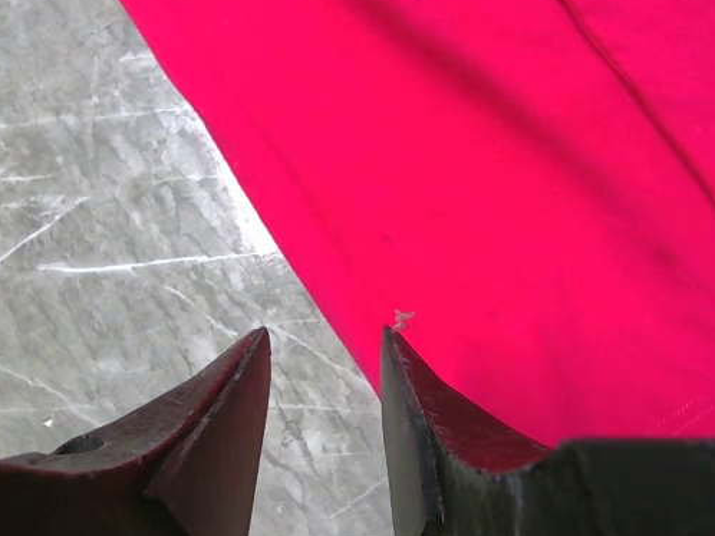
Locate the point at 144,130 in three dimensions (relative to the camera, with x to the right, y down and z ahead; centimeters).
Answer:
(-10.9, -7.1, 28.6)

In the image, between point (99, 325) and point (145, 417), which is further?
point (99, 325)

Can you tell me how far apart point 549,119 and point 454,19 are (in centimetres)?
6.1

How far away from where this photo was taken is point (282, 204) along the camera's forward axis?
26.3 centimetres

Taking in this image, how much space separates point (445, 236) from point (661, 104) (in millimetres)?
102

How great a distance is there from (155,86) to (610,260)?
0.232m

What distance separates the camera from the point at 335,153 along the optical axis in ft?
0.849

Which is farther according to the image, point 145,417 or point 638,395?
point 638,395

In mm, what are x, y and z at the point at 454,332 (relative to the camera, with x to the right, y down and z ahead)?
(42, 28, 250)

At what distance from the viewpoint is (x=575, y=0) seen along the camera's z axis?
24.0cm

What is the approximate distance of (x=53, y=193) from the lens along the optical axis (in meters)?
0.297

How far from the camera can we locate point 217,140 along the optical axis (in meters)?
0.270

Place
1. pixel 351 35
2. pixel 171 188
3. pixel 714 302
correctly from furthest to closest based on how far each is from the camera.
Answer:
pixel 171 188, pixel 351 35, pixel 714 302

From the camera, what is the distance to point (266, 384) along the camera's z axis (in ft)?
0.472

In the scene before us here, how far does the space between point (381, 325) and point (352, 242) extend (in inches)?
1.56

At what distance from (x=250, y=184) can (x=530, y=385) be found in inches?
6.12

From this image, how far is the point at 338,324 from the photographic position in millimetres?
259

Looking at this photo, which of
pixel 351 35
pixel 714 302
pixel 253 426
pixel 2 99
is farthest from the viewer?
pixel 2 99

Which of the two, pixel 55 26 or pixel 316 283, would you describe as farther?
pixel 55 26

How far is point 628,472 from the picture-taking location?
33mm

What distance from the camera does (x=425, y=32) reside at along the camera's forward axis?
0.253 metres

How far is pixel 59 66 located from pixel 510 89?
9.17 inches

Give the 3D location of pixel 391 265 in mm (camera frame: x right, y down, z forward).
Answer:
(15, -1, 254)
